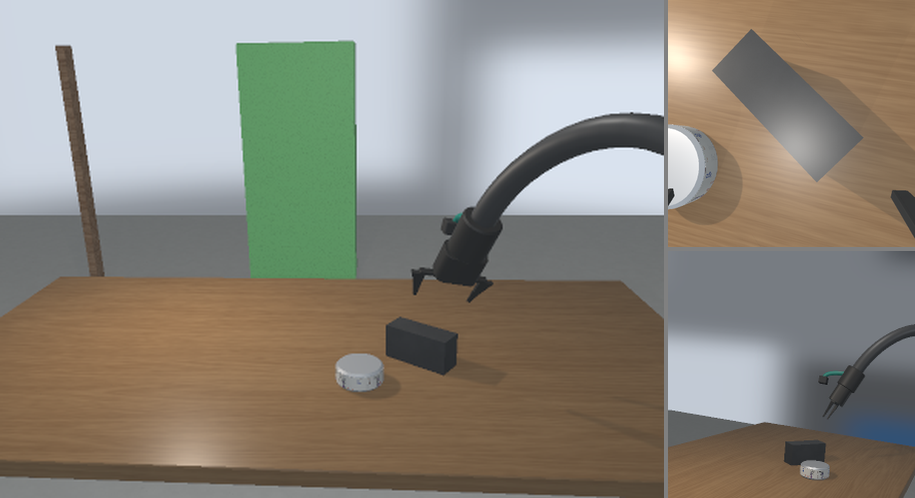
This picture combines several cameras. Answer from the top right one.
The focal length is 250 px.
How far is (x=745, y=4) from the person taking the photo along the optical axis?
0.282 meters

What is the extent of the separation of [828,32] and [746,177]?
177mm

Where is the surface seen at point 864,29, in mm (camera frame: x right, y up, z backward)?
(75, 96, -256)

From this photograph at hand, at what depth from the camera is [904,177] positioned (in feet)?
0.783

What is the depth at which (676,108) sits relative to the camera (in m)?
0.288

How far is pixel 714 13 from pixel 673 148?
16.0cm

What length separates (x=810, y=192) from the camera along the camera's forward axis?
0.253m

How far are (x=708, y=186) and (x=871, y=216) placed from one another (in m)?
0.168

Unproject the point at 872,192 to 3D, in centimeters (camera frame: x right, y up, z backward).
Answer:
(7.8, -6.7, -24.3)

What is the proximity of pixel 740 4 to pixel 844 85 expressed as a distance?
15.0 cm

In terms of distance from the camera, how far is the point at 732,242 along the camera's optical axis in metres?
0.264

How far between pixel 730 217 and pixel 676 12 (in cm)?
24.7

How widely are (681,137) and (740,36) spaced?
12.8 cm

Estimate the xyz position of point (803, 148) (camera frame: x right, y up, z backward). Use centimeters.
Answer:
(1.0, -1.9, -19.2)

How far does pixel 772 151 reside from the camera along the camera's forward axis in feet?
0.864

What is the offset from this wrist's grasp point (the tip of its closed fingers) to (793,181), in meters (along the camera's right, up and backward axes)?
(0.005, -0.030, -0.149)

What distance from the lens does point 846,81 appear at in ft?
0.837

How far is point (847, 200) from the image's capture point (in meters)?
0.246

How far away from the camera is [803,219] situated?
25.2 cm
